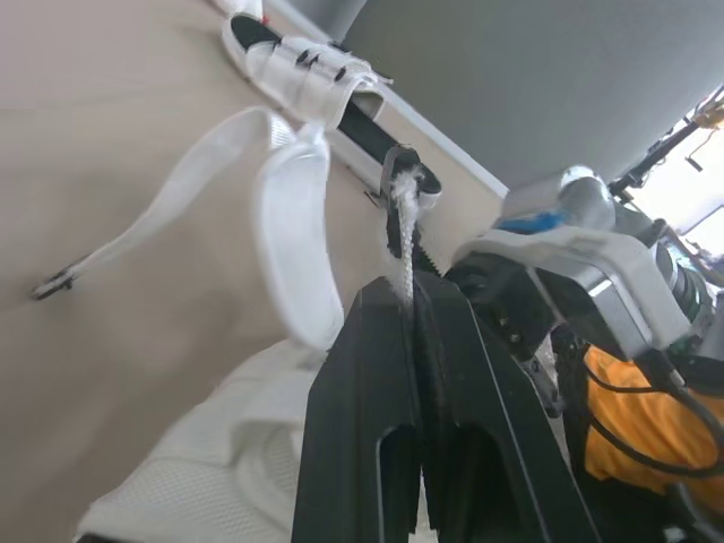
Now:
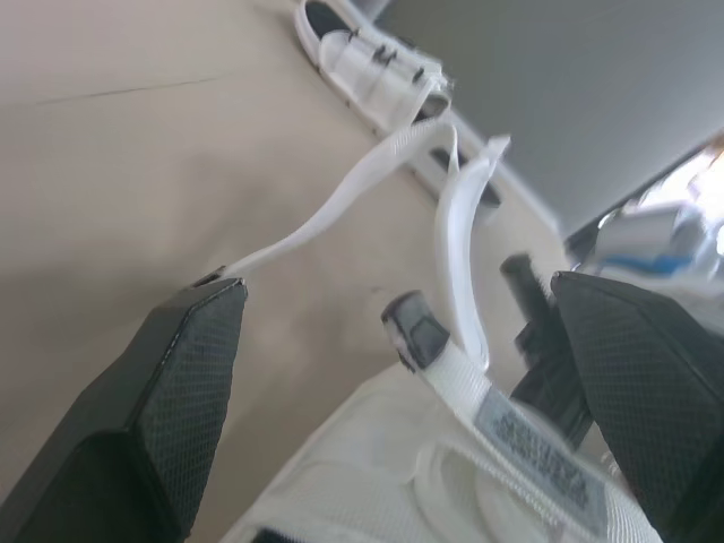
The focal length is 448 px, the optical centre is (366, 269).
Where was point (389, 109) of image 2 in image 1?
[317, 108]
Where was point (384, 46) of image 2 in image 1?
[306, 52]
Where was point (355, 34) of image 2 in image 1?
[279, 43]
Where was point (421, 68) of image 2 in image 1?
[343, 67]
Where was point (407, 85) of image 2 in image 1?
[331, 84]
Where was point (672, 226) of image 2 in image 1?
[558, 185]
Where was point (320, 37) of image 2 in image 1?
[246, 49]
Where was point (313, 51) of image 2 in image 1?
[241, 63]
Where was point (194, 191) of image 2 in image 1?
[93, 198]
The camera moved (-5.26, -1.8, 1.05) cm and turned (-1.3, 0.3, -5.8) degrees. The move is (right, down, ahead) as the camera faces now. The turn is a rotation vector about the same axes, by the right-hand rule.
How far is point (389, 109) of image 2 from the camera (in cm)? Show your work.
In image 1: (317, 108)
Lens distortion: small
With the camera's turn undone = (317, 108) rotated by (1.3, -0.3, 5.8) degrees = (331, 92)
Shift in x = 331 - 389 = -58 px
Pixels from centre = 331 - 366 = -35 px
Depth = (focal length * move right - pixels from centre * move ahead) / shift = (448 * (-5.26) - (-35) * 1.05) / (-58) = (-2356.48 - (-36.75)) / (-58) = -2319.73 / (-58) = 40.0 cm
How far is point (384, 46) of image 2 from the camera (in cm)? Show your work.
In image 1: (306, 52)
Lens distortion: small
With the camera's turn undone = (306, 52) rotated by (1.3, -0.3, 5.8) degrees = (326, 34)
Shift in x = 326 - 384 = -58 px
Pixels from centre = 326 - 366 = -40 px
Depth = (focal length * move right - pixels from centre * move ahead) / shift = (448 * (-5.26) - (-40) * 1.05) / (-58) = (-2356.48 - (-42)) / (-58) = -2314.48 / (-58) = 39.9 cm
